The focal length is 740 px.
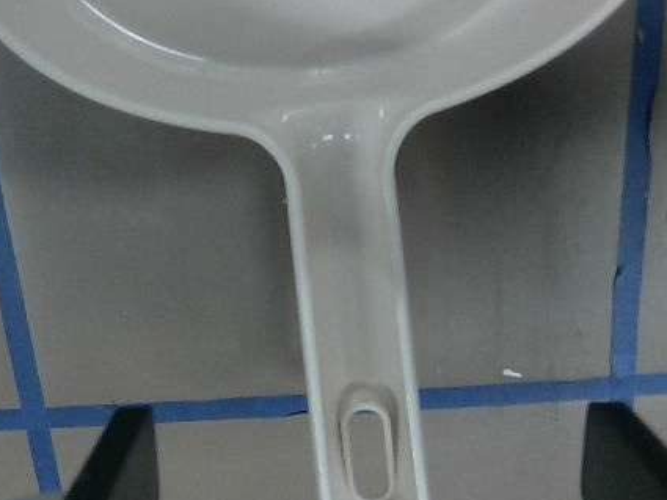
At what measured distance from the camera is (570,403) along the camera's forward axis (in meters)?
0.29

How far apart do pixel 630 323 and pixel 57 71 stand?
0.22 metres

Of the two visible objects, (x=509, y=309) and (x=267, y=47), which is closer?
(x=267, y=47)

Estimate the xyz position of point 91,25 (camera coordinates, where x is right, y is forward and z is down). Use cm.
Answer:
(-7.8, 23.7, -7.2)

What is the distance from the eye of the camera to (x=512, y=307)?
0.28 meters

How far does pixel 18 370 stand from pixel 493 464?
189mm

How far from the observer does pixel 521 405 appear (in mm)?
286

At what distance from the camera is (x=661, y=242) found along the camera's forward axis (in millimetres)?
271

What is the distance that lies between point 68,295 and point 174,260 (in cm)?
4.2

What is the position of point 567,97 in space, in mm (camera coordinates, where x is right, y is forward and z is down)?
(81, 257, -53)

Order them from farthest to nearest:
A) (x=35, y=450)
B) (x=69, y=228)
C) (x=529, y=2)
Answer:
(x=35, y=450) > (x=69, y=228) > (x=529, y=2)

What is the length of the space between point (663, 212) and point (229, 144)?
15.7cm

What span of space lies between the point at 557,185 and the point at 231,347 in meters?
0.13

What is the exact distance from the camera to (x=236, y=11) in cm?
24.1

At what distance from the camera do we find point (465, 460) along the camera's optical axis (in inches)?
11.44

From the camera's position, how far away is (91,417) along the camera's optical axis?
0.28m

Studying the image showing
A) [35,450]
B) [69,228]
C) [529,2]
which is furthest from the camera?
[35,450]

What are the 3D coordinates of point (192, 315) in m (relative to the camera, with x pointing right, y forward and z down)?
(-0.053, 0.272, 0.025)

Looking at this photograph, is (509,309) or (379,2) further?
(509,309)

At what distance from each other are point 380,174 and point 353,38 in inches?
1.80

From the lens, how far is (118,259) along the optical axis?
0.27 metres

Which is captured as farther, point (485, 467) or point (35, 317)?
point (485, 467)

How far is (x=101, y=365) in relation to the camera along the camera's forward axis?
0.28 m
